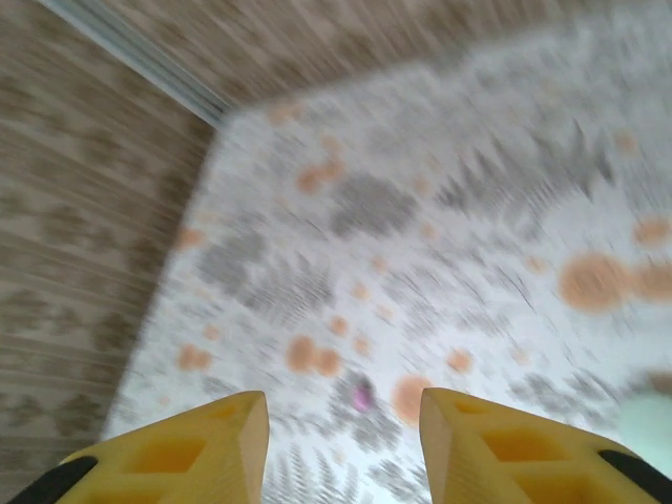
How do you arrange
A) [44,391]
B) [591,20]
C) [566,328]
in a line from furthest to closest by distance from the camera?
[44,391]
[591,20]
[566,328]

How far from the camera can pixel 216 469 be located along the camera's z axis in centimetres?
6.0

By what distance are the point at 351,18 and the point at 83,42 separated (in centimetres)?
44.6

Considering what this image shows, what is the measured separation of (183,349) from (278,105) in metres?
0.42

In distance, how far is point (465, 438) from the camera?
6.7 centimetres

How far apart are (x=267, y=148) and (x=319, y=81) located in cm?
13.8

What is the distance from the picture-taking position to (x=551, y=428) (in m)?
0.07

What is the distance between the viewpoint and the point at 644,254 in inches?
11.70

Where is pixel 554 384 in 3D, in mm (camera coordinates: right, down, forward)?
(160, 99, 301)

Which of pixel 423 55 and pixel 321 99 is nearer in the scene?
pixel 423 55

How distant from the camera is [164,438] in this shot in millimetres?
71

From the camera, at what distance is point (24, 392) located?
24.39 inches

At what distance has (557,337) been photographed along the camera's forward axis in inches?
12.27

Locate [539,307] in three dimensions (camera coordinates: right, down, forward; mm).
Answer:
(161, 45, 327)

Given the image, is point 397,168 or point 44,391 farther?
point 44,391

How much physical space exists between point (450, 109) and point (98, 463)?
1.542ft

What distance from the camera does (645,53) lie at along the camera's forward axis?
351 millimetres

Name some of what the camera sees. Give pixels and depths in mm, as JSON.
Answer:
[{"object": "tiny pinkish earbud", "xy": [362, 395], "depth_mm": 391}]
